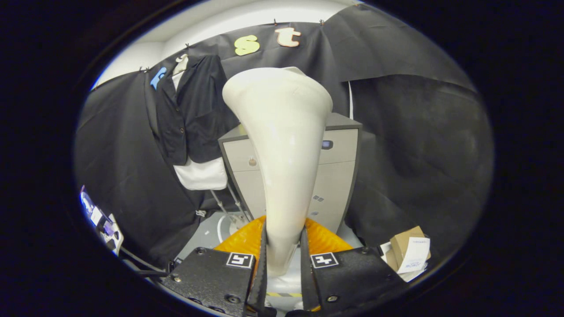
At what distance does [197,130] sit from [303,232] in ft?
2.154

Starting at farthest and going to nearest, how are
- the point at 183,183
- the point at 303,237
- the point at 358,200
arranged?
the point at 358,200 > the point at 183,183 > the point at 303,237

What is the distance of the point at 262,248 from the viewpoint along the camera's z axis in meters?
0.079

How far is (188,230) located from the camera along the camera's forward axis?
1231mm

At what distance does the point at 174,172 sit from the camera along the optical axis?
1.148 meters

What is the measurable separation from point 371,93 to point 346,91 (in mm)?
241

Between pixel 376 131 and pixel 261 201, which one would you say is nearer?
pixel 261 201

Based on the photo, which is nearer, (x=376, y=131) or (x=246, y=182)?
(x=246, y=182)

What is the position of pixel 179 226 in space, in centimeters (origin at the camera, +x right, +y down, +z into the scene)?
(-130.4, 92.9, 115.9)

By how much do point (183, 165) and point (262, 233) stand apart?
71.7 centimetres

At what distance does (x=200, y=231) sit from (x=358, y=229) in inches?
67.61

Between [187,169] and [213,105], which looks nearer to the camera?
[213,105]

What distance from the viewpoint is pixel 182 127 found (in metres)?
0.535

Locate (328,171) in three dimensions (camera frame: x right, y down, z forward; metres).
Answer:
(0.171, 0.053, 0.554)

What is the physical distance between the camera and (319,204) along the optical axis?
0.645 metres

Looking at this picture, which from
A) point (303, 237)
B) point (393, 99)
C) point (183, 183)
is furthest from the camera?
point (183, 183)

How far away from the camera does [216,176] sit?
0.639 metres

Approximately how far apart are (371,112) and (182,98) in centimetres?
105.6

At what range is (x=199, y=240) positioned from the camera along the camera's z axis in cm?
110.8

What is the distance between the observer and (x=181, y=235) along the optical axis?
1.107 metres

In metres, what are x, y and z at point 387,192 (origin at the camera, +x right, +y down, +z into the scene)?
(0.641, 0.230, 0.705)

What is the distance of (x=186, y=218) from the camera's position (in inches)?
50.05

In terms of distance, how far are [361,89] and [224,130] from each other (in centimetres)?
86.7
